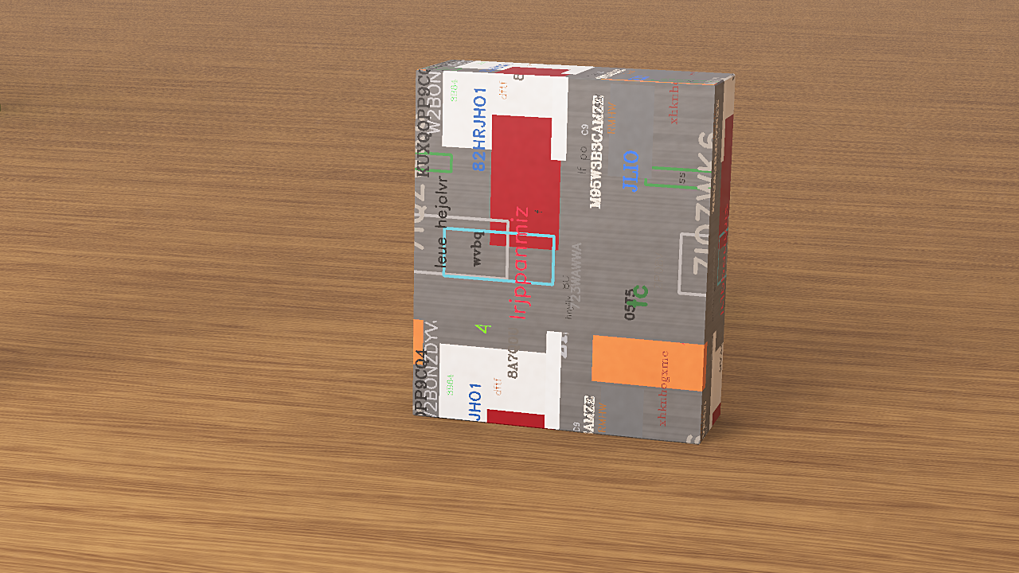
Q1. Estimate depth: the box at column 571, row 247. [feet] Number only.
A1. 3.4

Q2. How far is the box at column 571, row 247 located from the spot at column 613, row 434, in feet? Number only.
A2. 0.3

Q3. The spot at column 613, row 434 vs the spot at column 370, row 233: is the first one farther from the camera? (yes/no)
A3. no

Q4. Please compare the spot at column 734, row 138 and the spot at column 933, row 56 and say which is nearer to the camera.
A4. spot at column 734, row 138

Q5. The spot at column 435, row 216 to the spot at column 734, row 138, how far, in feet? Number only.
A5. 4.0

Q6. Say the depth of the spot at column 295, row 37. [feet] Number only.
A6. 11.0

